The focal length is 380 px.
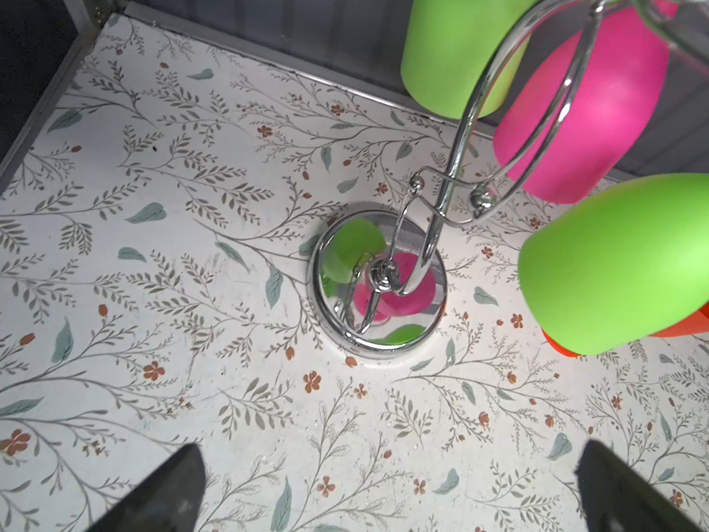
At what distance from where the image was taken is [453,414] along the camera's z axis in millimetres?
369

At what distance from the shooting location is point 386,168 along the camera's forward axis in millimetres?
449

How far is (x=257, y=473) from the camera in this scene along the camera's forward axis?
0.321 metres

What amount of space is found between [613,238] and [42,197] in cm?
44.3

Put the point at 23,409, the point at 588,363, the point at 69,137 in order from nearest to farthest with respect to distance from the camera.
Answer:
the point at 23,409 < the point at 69,137 < the point at 588,363

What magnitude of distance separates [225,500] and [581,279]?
0.981ft

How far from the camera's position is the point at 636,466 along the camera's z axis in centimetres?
39.1

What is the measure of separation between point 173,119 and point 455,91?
1.019 ft

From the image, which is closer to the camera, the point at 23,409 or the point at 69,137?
the point at 23,409

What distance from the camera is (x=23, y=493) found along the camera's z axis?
0.953 feet

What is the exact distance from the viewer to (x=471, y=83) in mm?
223

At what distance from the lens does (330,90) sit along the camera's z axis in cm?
46.8

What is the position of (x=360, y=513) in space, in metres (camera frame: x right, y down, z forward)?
(0.008, 0.193, 0.327)

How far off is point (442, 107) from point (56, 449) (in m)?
0.356

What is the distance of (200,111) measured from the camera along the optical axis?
41.9 cm

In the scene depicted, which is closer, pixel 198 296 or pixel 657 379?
pixel 198 296

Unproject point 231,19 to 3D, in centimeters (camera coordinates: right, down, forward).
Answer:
(-14.9, -28.5, 47.2)

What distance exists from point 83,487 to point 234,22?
0.468 m

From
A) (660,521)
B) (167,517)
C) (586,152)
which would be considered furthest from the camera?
(586,152)

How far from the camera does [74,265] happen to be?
1.130 ft

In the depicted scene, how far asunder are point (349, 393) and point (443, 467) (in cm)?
10.8

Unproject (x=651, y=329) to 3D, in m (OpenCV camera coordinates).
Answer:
(0.165, 0.033, 0.195)

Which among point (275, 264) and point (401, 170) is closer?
point (275, 264)
